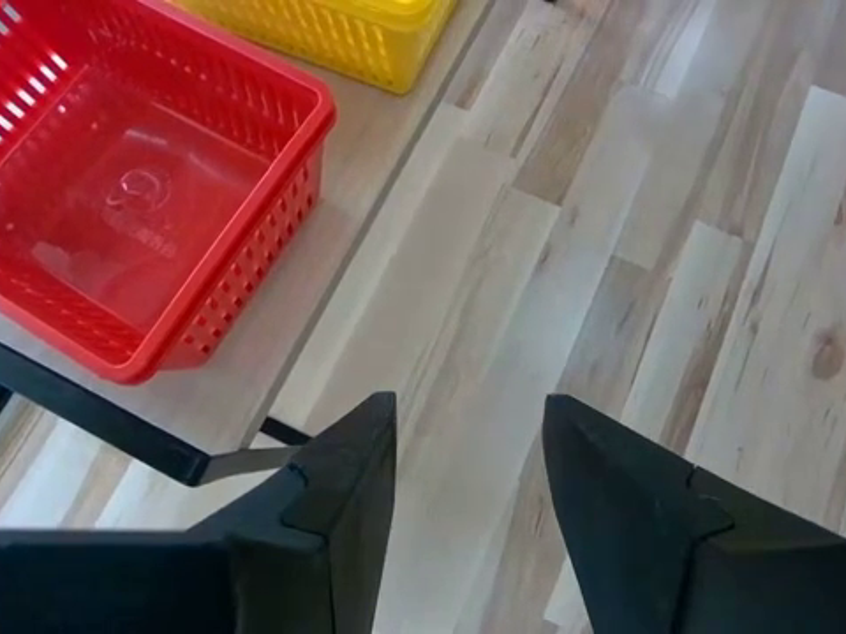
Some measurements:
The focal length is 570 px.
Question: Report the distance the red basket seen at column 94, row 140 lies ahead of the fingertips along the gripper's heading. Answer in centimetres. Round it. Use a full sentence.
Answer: The forward distance from the fingertips along the approach axis to the red basket seen at column 94, row 140 is 17 centimetres.

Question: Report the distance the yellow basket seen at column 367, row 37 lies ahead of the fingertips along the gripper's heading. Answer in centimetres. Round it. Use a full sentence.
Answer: The forward distance from the fingertips along the approach axis to the yellow basket seen at column 367, row 37 is 16 centimetres.

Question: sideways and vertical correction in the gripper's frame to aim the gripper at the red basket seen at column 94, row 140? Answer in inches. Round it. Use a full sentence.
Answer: To line the gripper up with the red basket seen at column 94, row 140 in its own frame, it should move 6 inches left and 2 inches up.

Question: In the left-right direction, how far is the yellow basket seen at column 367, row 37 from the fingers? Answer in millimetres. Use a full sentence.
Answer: The lateral move that lines the hand up with the yellow basket seen at column 367, row 37 is 36 millimetres left.

